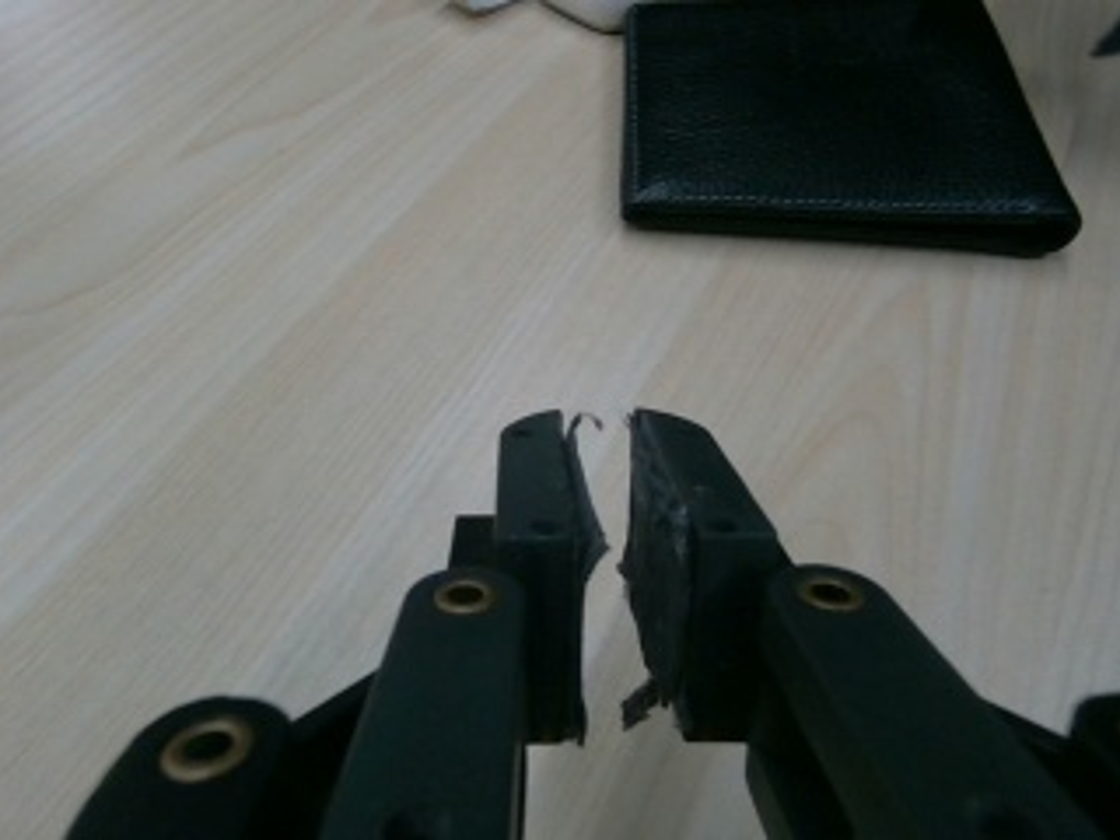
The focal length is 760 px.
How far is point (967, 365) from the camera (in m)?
0.182
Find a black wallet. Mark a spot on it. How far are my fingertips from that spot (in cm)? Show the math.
Where the fingertips would meet: pixel (603, 470), depth ~ 11.4 cm
Black wallet: pixel (831, 117), depth ~ 21.4 cm
Forward = object depth - fingertip depth = 21.4 - 11.4 = 10.0 cm
Right of the fingertips ~ 7.3 cm
Down from the fingertips ~ -9.3 cm
Straight-line distance = sqrt(forward**2 + right**2 + down**2) = sqrt(10.0**2 + 7.3**2 + (-9.3)**2) = 15.5 cm
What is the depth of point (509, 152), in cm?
22.6
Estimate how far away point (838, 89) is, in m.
0.222
